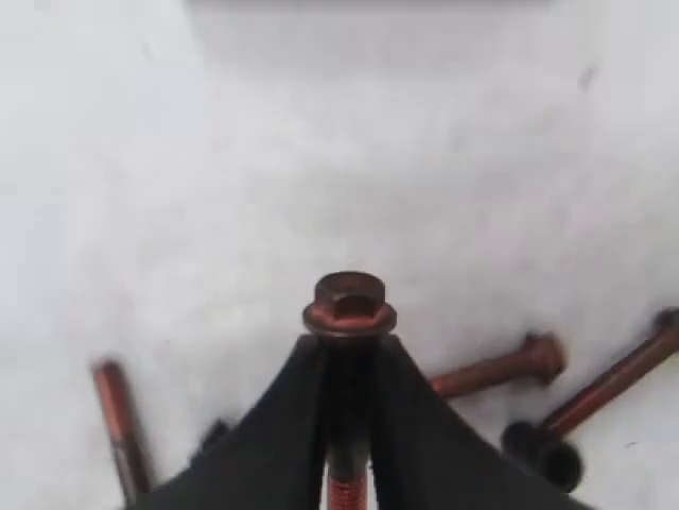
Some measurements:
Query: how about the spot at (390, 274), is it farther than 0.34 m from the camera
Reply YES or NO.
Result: NO
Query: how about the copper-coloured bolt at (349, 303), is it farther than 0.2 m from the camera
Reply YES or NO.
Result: NO
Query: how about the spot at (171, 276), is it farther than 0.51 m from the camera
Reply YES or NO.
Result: NO
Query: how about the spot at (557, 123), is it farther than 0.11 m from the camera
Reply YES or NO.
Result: YES
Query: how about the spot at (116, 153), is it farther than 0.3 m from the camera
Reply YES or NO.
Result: NO
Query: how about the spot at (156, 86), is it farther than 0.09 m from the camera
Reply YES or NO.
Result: YES
